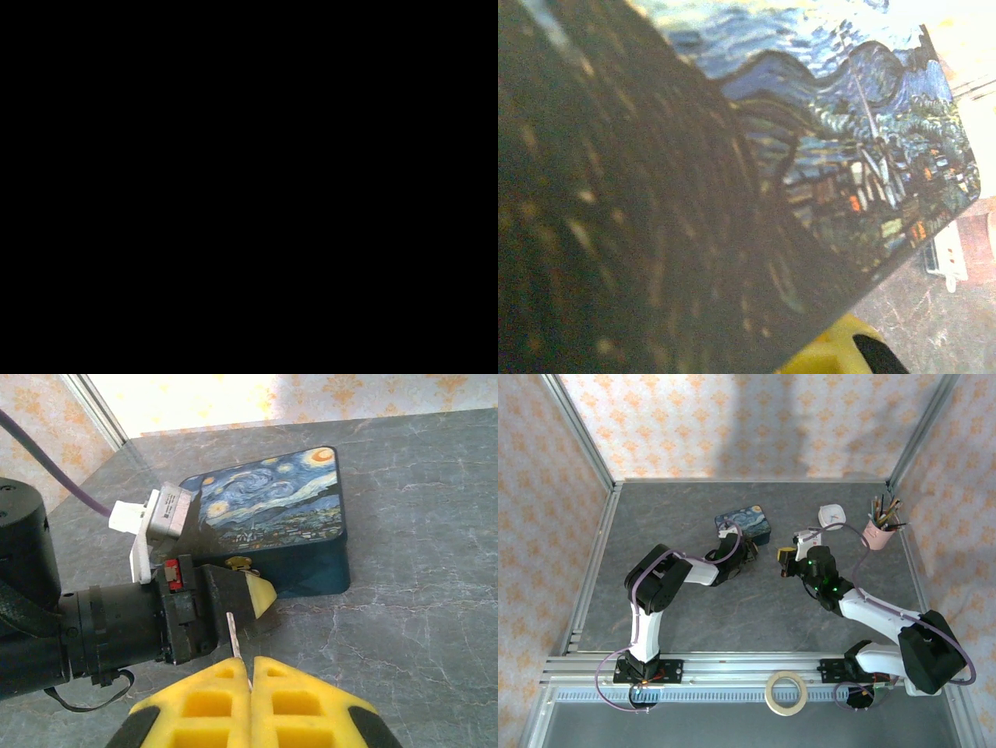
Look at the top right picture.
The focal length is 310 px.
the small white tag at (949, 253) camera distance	24.4 cm
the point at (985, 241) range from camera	35.4 cm
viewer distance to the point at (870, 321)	17.0 cm
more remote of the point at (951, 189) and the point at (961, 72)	The point at (961, 72)
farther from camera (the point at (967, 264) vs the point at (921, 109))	The point at (967, 264)
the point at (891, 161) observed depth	6.8 cm
